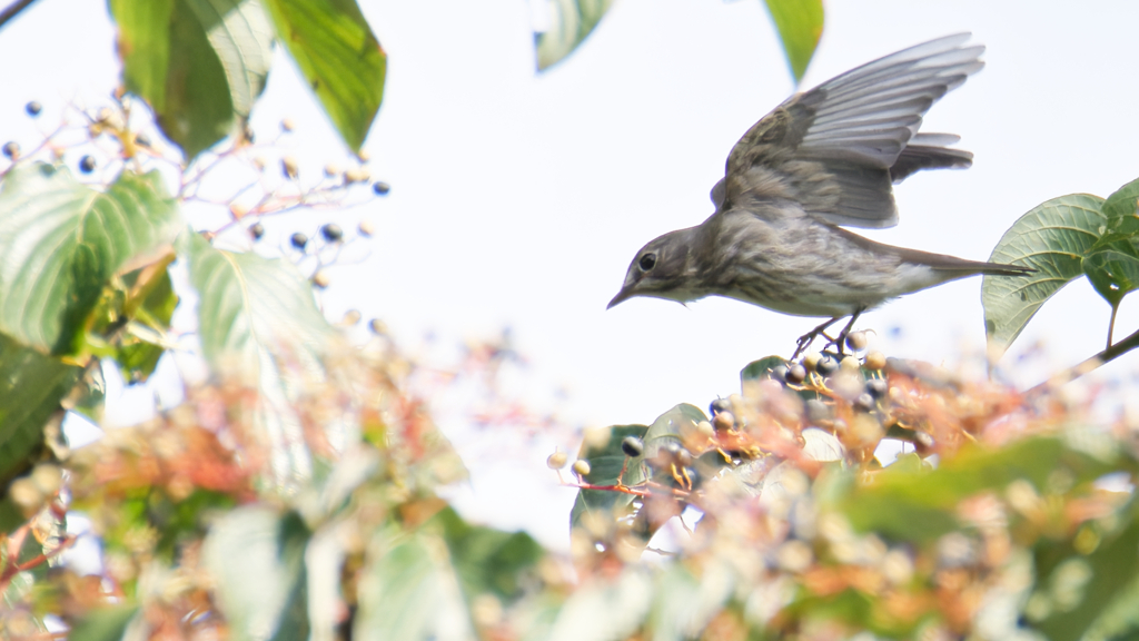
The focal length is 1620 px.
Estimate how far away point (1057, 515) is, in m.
0.245
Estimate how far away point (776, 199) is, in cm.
53.5
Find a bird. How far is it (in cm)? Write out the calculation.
Location: (823, 197)
Edges: (608, 307), (981, 67)
Span in pixels = √((981 − 608)² + (307 − 67)²) = 444 px
Real span ≈ 14.5 cm
Distance = focal length × real span ÷ span in pixels = 1620 × 14.5 ÷ 444 = 52.9 cm
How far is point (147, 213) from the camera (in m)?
0.294
